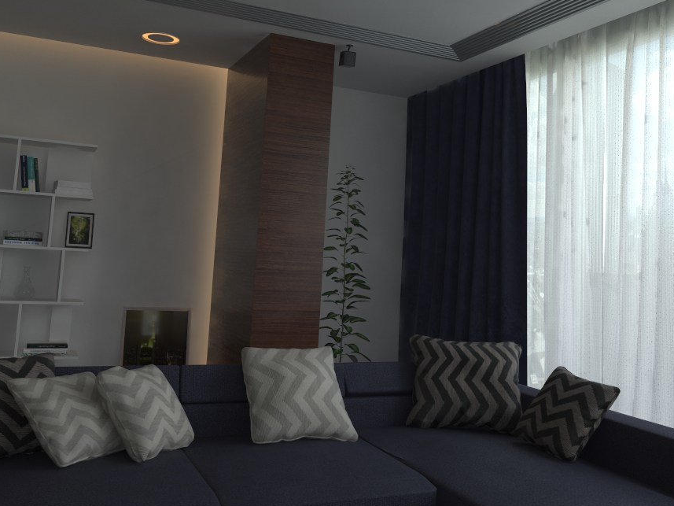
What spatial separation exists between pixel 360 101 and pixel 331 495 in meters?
3.88

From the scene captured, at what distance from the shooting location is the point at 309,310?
4.51m

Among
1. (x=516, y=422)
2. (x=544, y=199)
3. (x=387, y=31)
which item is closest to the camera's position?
(x=516, y=422)

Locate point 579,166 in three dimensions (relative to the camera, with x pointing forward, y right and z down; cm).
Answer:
(416, 147, -52)

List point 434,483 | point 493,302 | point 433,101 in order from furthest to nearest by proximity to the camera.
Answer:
point 433,101 > point 493,302 > point 434,483

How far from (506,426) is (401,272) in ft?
8.48

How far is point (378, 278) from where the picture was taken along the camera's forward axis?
5.88 m

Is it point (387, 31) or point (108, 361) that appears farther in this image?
point (108, 361)

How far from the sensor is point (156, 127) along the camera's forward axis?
5.23 metres

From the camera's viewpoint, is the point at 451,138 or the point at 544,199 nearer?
the point at 544,199

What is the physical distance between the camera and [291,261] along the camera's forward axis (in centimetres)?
445

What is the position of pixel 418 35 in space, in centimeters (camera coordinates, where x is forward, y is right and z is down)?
(425, 51, -137)

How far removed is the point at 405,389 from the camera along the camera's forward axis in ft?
12.1

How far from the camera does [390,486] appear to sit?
2.68 metres

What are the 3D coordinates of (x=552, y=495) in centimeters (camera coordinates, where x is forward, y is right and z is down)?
(259, 77, 86)

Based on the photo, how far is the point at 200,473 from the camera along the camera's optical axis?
8.96 feet

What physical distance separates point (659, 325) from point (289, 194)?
2257mm

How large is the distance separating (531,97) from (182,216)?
2.70m

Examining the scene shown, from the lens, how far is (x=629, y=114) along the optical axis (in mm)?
3765

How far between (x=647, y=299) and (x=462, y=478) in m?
1.63

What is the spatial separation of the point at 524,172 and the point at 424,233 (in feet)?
4.06

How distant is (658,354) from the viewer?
11.8 feet

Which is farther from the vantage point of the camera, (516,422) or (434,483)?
(516,422)
